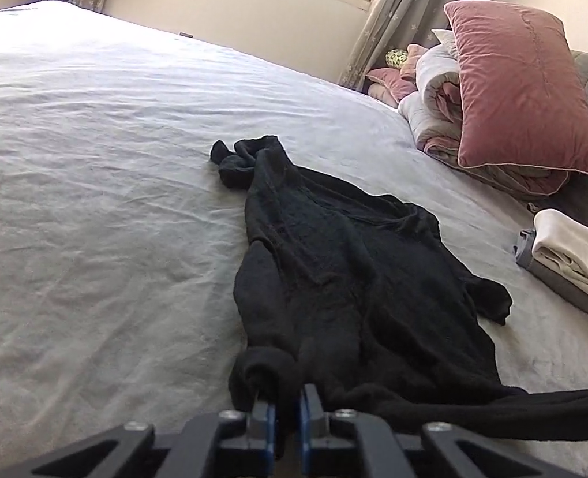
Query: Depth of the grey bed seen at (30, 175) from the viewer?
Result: about 0.358 meters
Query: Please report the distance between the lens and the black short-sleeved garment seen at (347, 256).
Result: about 0.430 meters
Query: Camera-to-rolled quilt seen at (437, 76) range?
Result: about 1.105 meters
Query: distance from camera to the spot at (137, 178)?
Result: about 0.424 meters
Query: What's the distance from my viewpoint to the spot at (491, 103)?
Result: about 0.944 meters
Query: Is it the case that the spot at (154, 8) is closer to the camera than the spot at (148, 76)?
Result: no
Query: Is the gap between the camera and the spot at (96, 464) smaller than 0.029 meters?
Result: no
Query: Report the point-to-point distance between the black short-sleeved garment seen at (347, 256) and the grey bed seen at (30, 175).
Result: about 0.326 meters
